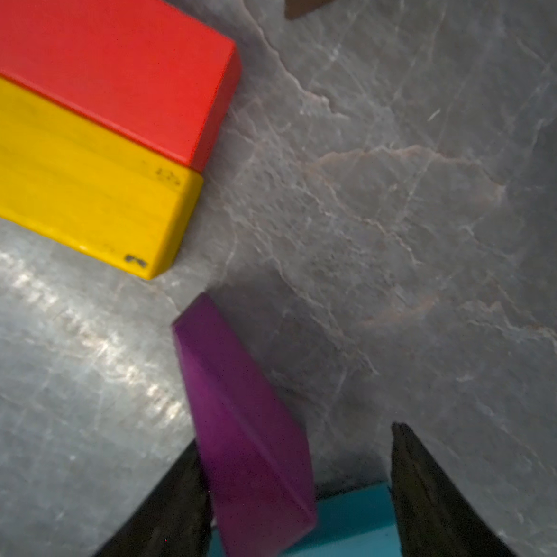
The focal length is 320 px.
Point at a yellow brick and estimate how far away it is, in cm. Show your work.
Pixel: (4, 150)
Opposite edges: (25, 226), (74, 114)
Apparent size = √((74 - 25)² + (226 - 114)²) = 122 px
Physical size ≈ 2.8 cm
Depth = focal length × physical size / apparent size = 320 × 2.8 / 122 = 7.3 cm
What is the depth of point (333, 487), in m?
0.110
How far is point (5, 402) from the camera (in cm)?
9.6
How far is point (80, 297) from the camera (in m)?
0.094
